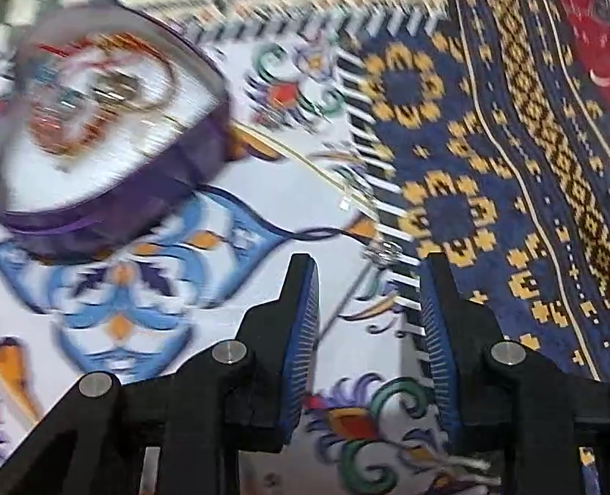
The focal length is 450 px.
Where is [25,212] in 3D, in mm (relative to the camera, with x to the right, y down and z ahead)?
(-89, -6, 124)

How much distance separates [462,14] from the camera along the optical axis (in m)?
0.205

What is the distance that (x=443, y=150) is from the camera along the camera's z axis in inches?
7.58

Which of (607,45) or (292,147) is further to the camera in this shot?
(607,45)

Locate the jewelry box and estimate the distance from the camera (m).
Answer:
(105, 138), 0.146 m

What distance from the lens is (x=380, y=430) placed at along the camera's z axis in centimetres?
13.7

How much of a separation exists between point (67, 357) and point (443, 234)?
14.4cm

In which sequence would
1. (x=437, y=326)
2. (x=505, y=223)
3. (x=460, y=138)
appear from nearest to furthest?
(x=437, y=326) → (x=505, y=223) → (x=460, y=138)

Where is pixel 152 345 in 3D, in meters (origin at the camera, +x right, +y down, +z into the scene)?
(-0.049, 0.032, 0.136)

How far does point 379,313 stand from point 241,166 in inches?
3.00

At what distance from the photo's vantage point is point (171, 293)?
0.485ft

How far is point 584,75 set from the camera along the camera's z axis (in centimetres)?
21.9

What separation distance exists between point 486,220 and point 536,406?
123 mm

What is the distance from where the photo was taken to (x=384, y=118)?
0.642 feet

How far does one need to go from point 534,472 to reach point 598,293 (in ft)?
0.493

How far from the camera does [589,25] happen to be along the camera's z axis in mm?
225

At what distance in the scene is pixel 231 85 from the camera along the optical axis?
0.191 meters

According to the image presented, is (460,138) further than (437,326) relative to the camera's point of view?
Yes
